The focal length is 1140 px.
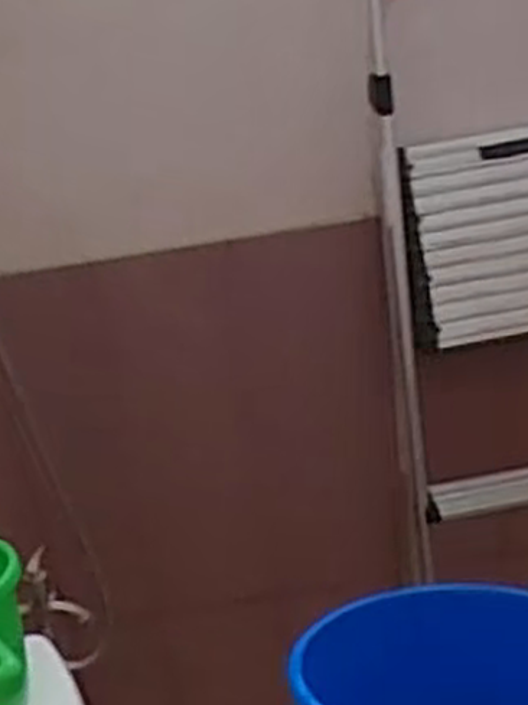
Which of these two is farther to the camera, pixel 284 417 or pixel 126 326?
pixel 284 417

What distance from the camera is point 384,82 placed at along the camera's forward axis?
1.48 meters

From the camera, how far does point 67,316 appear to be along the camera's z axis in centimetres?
163.0

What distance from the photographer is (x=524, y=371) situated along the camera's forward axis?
1.57 metres

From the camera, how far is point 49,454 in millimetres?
1659

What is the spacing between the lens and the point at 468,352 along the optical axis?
5.071 ft

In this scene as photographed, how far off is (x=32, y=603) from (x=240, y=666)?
23.62 inches

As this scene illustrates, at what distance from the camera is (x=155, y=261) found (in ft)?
5.49

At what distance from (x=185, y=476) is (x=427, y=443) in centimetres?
43.2

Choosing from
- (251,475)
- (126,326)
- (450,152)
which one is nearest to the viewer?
(450,152)

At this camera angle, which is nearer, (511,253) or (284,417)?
(511,253)

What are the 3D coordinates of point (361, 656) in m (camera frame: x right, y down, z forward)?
(0.080, 0.248, 0.909)

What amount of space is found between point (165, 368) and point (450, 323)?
0.46 metres

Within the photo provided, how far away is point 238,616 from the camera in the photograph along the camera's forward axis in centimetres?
185.2

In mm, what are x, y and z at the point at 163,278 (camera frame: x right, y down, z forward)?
(-146, -105, 1680)

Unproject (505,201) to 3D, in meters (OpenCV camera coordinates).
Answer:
(0.322, -0.199, 1.549)

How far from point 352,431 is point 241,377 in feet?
0.81

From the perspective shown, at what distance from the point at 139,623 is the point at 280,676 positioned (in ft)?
0.91

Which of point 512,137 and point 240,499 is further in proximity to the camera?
point 240,499

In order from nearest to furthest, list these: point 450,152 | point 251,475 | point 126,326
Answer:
point 450,152, point 126,326, point 251,475

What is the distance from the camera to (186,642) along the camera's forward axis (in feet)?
5.98

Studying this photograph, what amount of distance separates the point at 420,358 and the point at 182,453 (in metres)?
0.46

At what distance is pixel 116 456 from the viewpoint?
68.59 inches
